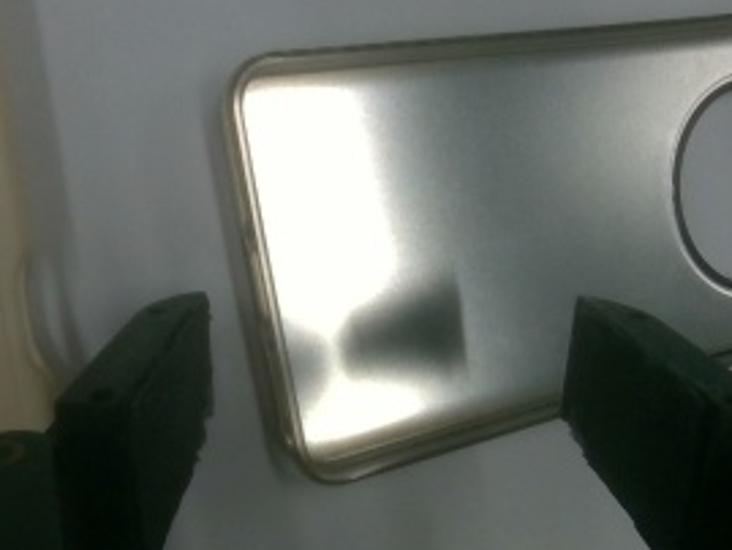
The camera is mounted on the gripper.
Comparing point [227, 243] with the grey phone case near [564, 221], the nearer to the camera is point [227, 243].
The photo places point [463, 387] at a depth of thirteen centimetres.
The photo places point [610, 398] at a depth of nine centimetres.
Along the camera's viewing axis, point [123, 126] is ten centimetres out.
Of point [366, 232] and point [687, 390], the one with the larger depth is point [366, 232].
